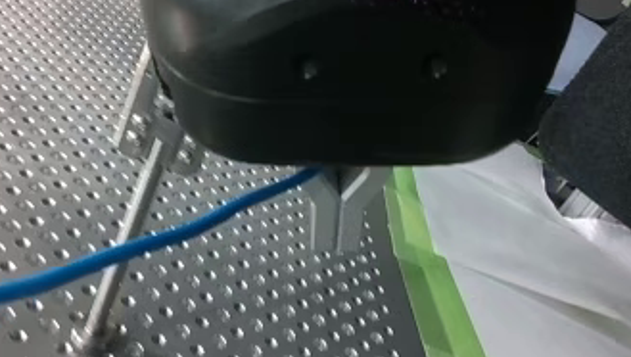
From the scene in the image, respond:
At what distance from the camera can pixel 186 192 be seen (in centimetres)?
39.9

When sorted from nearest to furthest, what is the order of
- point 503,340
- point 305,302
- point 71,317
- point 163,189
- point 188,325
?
point 71,317, point 188,325, point 305,302, point 163,189, point 503,340

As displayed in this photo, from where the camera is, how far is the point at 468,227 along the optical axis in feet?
1.86

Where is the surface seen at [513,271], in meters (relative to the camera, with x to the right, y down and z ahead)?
(0.176, 0.083, 0.525)

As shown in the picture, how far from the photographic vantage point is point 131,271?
31.2 centimetres

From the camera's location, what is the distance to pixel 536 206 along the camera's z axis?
77.7 centimetres

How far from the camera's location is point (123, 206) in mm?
361

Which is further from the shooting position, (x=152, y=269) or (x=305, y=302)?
(x=305, y=302)

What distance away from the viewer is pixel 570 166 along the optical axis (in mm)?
827

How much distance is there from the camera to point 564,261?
615 millimetres

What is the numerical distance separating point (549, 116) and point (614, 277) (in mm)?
298

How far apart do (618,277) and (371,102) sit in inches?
25.88

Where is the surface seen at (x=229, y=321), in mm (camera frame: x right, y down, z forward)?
(-47, 78, 312)

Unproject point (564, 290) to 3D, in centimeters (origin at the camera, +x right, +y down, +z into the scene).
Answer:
(22.6, 10.2, 53.7)

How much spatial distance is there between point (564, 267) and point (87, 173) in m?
0.47

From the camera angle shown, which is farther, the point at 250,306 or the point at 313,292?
the point at 313,292

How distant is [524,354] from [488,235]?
173 millimetres

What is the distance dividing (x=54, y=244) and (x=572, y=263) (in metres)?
0.52

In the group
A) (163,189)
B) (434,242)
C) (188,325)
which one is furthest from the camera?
(434,242)

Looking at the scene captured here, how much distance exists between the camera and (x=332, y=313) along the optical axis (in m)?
0.36

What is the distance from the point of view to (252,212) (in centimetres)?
41.5

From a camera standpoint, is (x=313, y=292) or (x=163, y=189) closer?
(x=313, y=292)

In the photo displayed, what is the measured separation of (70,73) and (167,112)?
0.999 feet
